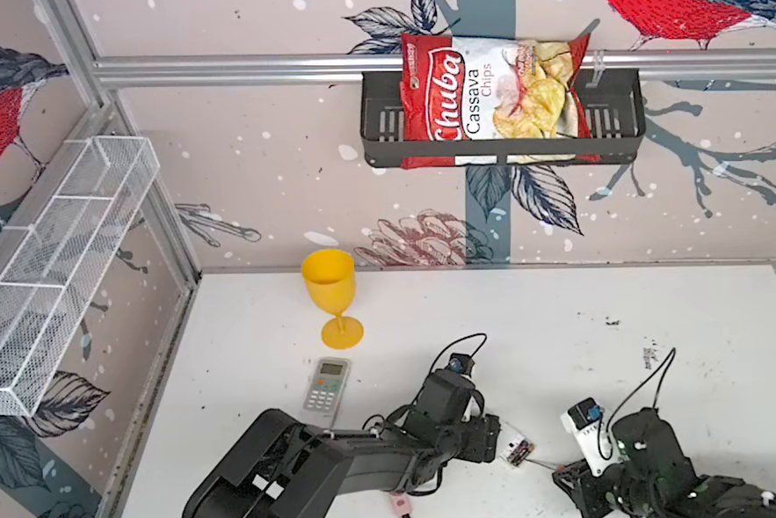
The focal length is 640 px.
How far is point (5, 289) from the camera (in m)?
0.738
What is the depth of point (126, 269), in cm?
107.5
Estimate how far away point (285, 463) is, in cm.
57.0
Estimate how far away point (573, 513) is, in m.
0.920
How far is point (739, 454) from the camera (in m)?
0.981
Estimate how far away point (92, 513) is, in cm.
96.9
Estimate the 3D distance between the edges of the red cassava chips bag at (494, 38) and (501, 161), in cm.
16.3
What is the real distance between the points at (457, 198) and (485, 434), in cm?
47.3
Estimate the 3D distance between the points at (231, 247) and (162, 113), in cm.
28.7
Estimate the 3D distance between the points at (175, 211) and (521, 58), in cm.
69.5
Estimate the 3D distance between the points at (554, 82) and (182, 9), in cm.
53.9
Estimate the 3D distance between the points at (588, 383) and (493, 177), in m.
0.401
